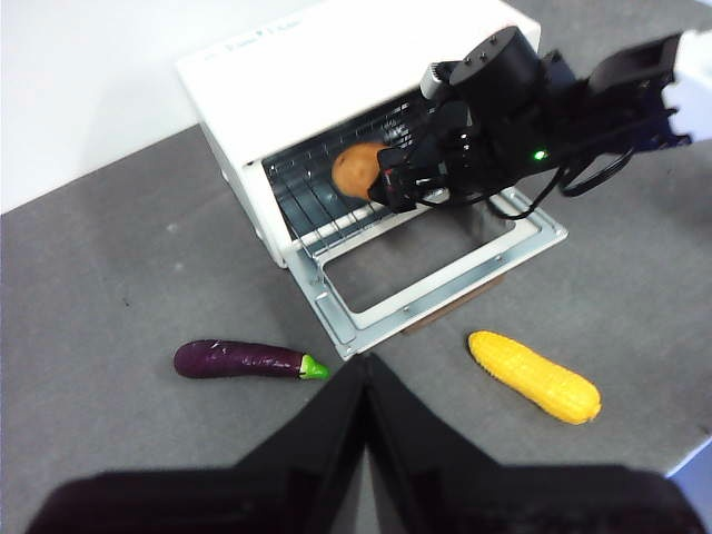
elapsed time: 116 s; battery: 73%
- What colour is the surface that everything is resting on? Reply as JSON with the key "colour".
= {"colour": "grey"}
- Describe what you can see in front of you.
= A small white oven stands open on a grey surface, and a black robot arm is reaching into it beside a round orange-brown item on the wire rack. A purple eggplant and a yellow corn cob lie on the surface in front of the oven. The dark fingers of my own gripper show at the bottom of the view.
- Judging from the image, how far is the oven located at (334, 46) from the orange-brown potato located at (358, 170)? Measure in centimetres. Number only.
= 14.3
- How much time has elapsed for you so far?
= 116 s have elapsed so far.
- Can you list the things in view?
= I see a white oven with a wire rack, a round orange-brown item, an eggplant, a corn cob, another black robot arm and my own gripper.
